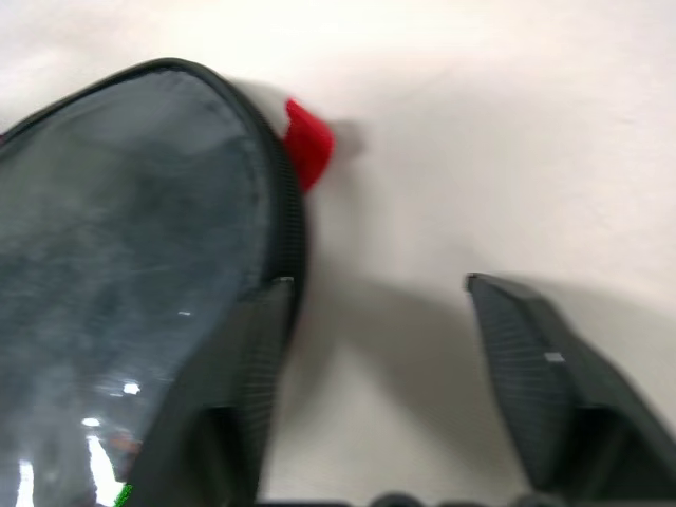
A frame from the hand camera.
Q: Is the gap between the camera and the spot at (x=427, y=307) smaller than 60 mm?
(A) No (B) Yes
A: (A)
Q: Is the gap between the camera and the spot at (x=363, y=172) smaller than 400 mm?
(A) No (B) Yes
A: (B)
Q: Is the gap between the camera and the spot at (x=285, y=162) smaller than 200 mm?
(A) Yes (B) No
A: (A)
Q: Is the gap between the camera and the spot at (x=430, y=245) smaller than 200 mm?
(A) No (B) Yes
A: (B)
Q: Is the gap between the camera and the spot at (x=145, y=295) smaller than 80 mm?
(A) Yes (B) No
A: (B)
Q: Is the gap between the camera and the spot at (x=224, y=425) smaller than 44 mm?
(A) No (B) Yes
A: (A)
